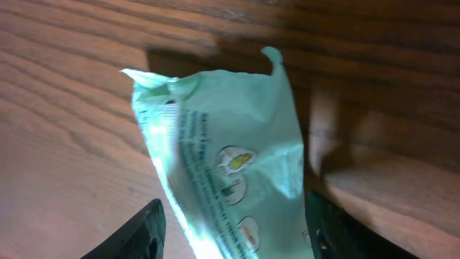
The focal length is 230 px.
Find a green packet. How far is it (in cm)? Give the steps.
Position in the image: (216, 116)
Endpoints: (158, 173), (302, 150)
Apparent size = √((302 - 158)² + (173 - 150)²) = 146 px
Physical size ≈ 5.4 cm
Depth = focal length × physical size / apparent size = 230 × 5.4 / 146 = 8.5 cm
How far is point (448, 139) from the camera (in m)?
0.082
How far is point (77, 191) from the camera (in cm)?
17.1
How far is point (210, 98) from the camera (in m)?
0.079
